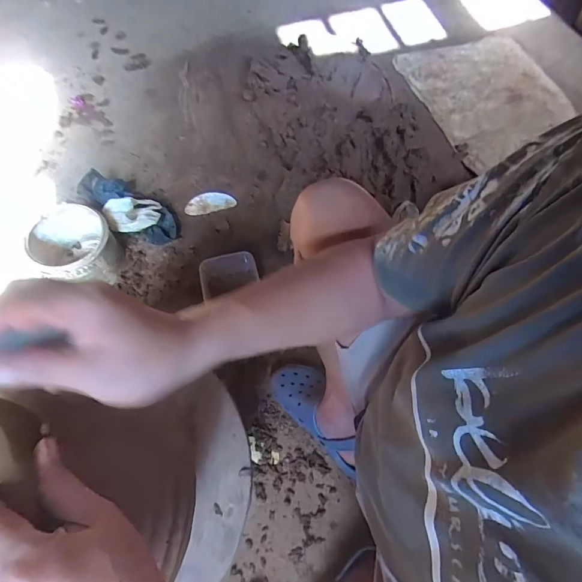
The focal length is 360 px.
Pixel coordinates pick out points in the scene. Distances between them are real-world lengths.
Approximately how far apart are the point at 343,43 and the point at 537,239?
142.3 centimetres

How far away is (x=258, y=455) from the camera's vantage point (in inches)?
29.49

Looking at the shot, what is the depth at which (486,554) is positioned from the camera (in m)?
0.224

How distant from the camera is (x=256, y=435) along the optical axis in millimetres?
762

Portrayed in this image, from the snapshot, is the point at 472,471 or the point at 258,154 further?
the point at 258,154

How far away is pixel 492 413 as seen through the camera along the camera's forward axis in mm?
230

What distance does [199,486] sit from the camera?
49.8 cm

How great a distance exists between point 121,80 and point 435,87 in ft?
3.361

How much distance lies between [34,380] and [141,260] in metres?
0.751

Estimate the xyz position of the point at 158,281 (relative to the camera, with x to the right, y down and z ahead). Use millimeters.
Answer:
(-326, -24, 894)

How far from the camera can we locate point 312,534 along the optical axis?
2.297ft

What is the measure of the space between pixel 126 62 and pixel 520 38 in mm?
1407

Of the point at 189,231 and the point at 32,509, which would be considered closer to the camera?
the point at 32,509

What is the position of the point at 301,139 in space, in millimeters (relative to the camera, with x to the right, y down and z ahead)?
(28, -402, 965)

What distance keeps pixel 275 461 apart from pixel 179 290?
45.8cm

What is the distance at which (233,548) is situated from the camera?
46.7 centimetres

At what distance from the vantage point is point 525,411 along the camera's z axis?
0.205 meters

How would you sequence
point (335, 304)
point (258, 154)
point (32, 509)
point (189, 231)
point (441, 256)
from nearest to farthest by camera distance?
point (32, 509), point (441, 256), point (335, 304), point (189, 231), point (258, 154)

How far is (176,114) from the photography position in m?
1.107

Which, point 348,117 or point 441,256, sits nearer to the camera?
point 441,256

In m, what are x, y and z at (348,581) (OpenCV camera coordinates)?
(0.095, 0.477, 0.597)

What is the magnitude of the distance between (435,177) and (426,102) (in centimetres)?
33.6

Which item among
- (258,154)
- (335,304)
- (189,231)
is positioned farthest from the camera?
(258,154)
